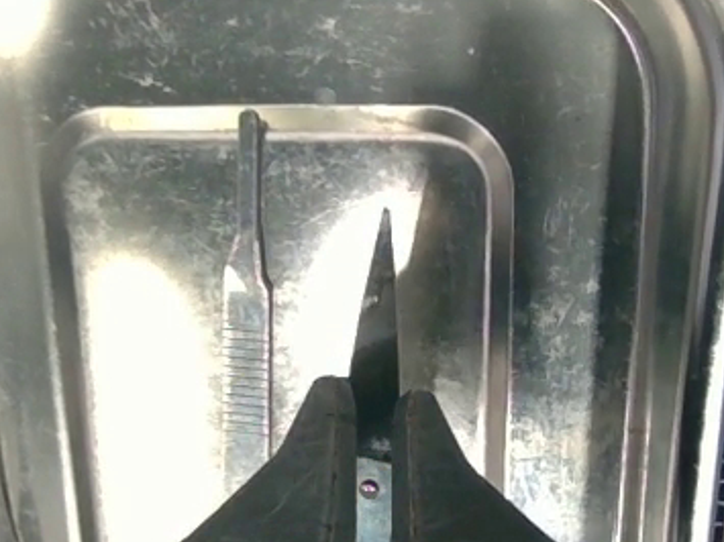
Estimate depth: the spot at pixel (523, 121). Report lengths in centimetres. No need to be exact.
16 cm
For this image, determine the depth of the spot at pixel (239, 147). Report lengths in centimetres. No need to be exact.
17 cm
what depth is the spot at pixel (290, 202) at
Report lengths in centimetres. No need to be exact.
18 cm
Report the depth value at the spot at pixel (598, 475). Report lengths in centimetres. No need to be exact.
18 cm
The spot at pixel (231, 125) is less than 30 cm from camera, true? True or false?
true
Say how far the spot at pixel (231, 125) is from the spot at pixel (290, 202). Report lengths in centimetres. No need to be exact.
2 cm
Tell me the distance between the camera and the spot at pixel (435, 51). Report lengths in centimetres. No need to be exact.
16 cm
Let me check the distance from the spot at pixel (598, 475) to the spot at pixel (523, 121). Report lengths in centimetres. No need to be exact.
7 cm
